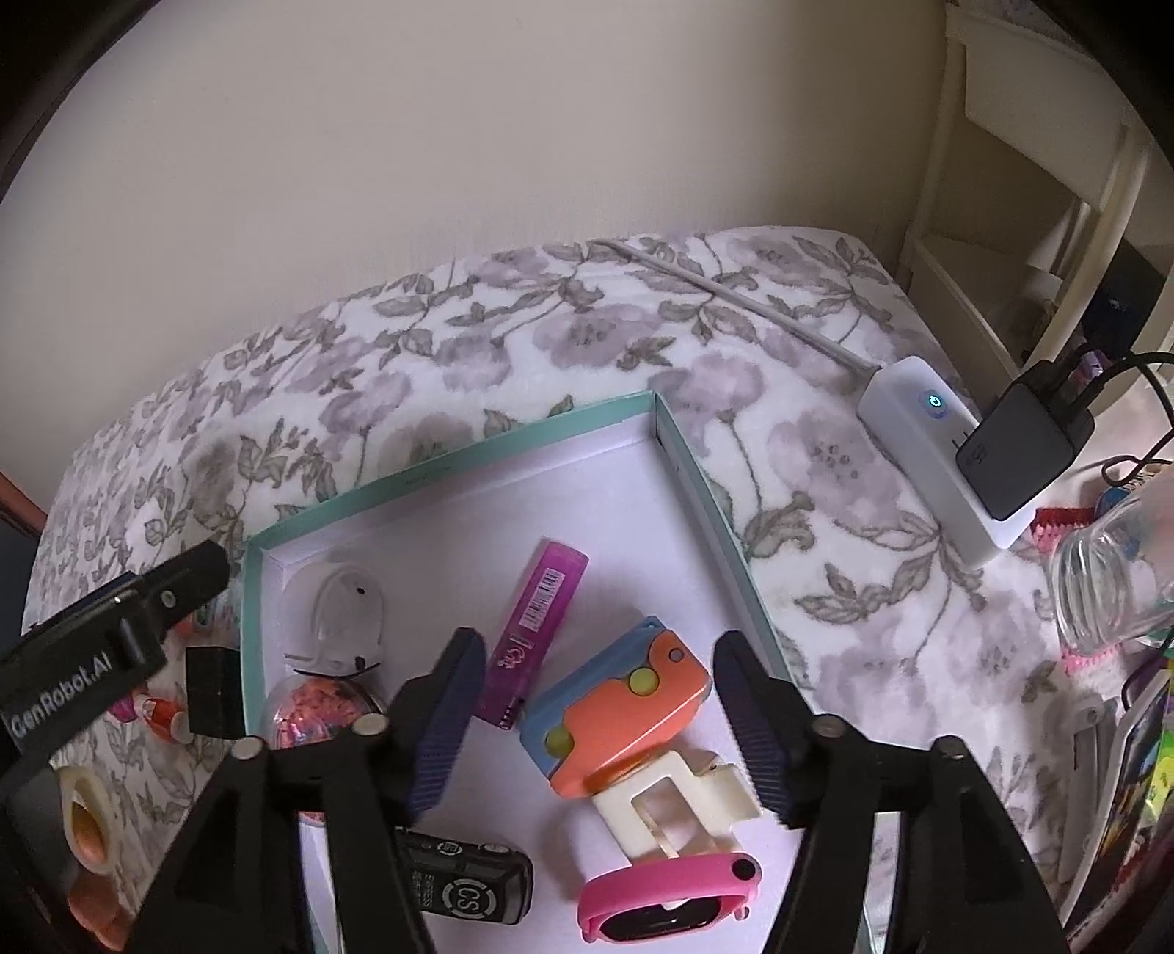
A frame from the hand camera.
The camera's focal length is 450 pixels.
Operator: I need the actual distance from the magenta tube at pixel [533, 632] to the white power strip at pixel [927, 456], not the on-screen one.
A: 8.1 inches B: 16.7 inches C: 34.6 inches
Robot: A
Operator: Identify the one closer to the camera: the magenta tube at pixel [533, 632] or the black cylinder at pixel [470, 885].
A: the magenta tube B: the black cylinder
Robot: B
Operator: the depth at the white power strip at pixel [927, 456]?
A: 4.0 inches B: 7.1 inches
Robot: B
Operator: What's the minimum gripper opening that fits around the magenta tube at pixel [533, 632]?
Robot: 0.8 inches
